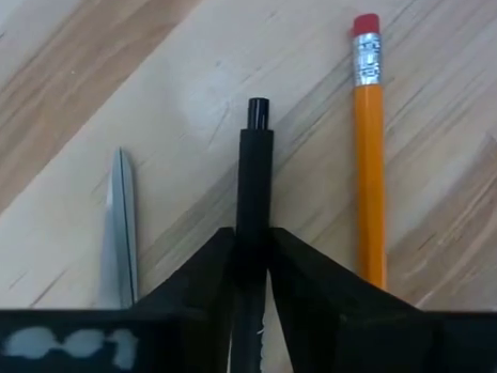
Prompt: If the camera were level and pointing due north, would the red eraser be toward the east or west?
Response: east

Prompt: Drag the red eraser horizontally toward the nearest side edge of the frame. Which of its sides is at the front, right or left?
Response: right

